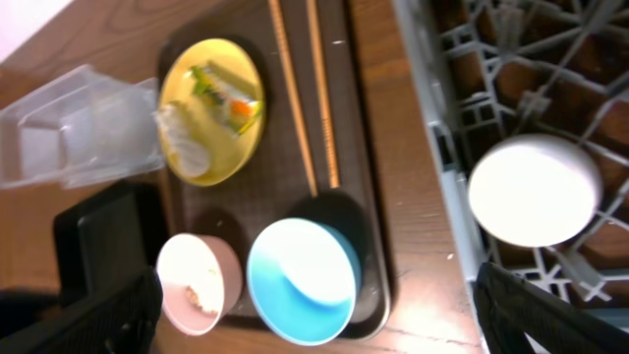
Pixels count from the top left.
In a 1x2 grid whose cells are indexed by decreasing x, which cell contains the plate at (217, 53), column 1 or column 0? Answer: Column 1
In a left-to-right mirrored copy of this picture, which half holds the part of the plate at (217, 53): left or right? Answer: Right
